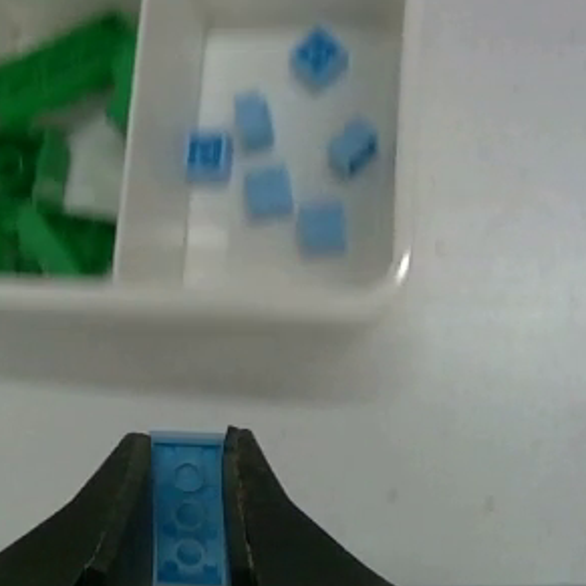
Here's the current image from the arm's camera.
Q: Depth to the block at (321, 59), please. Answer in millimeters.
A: 297 mm from the camera.
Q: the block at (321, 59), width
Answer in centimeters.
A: Approximately 2.0 cm.
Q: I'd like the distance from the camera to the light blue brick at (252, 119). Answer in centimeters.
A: I'd estimate 29.3 cm.
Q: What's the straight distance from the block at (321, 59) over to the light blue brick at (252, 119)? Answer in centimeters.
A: It comes to 3.5 cm.
